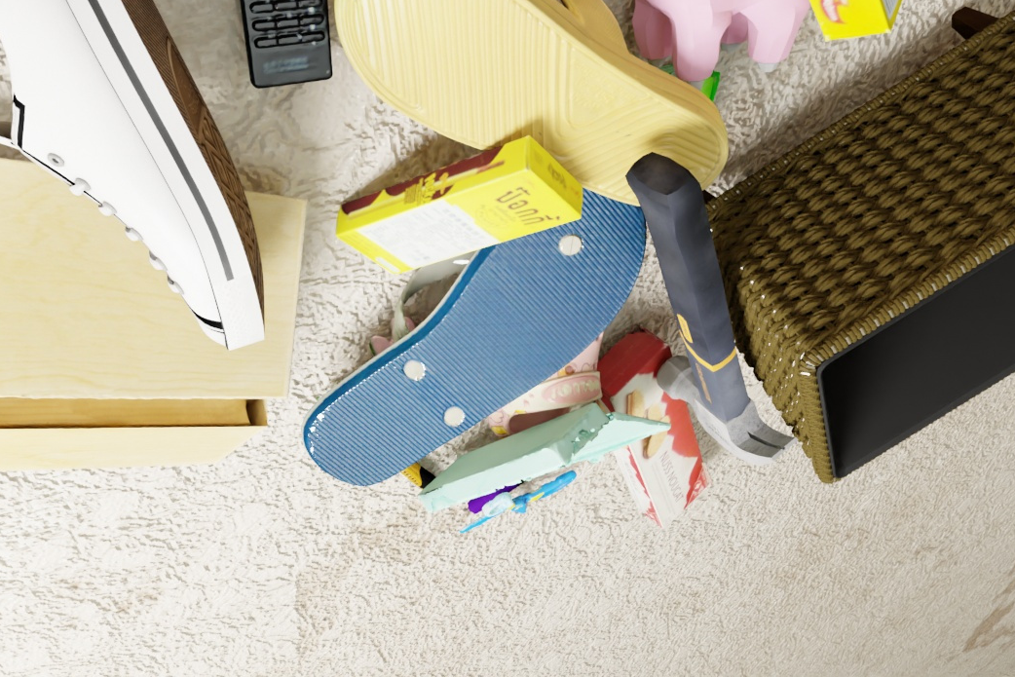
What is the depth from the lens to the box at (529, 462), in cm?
73.7
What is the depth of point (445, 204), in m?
0.542
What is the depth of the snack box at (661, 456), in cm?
86.3
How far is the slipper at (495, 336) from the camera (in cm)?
63.8
